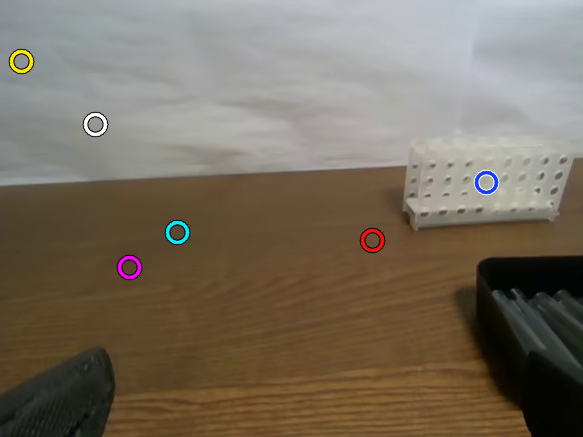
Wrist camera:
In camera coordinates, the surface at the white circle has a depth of 597 mm.
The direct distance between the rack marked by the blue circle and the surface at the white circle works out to 521 mm.
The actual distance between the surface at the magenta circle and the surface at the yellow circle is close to 332 mm.
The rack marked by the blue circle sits 456 mm from the camera.
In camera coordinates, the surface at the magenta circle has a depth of 438 mm.
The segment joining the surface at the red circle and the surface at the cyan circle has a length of 225 mm.
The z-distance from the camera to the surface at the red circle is 463 mm.
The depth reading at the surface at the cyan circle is 494 mm.
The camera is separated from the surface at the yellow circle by 553 mm.
